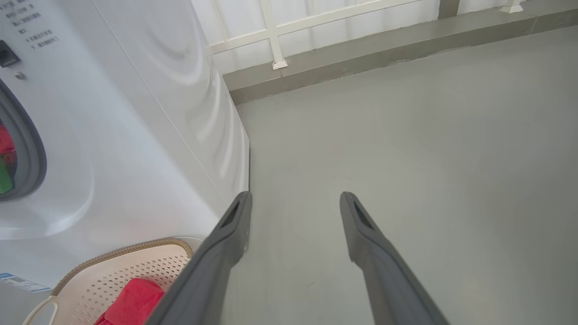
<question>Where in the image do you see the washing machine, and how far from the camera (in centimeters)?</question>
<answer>(136, 112), 24.4cm</answer>
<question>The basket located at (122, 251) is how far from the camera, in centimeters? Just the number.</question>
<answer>41.4</answer>
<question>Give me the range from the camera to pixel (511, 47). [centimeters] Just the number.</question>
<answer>85.9</answer>
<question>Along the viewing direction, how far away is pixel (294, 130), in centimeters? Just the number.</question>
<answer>81.8</answer>
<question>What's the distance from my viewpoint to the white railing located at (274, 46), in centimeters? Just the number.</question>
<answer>102.8</answer>
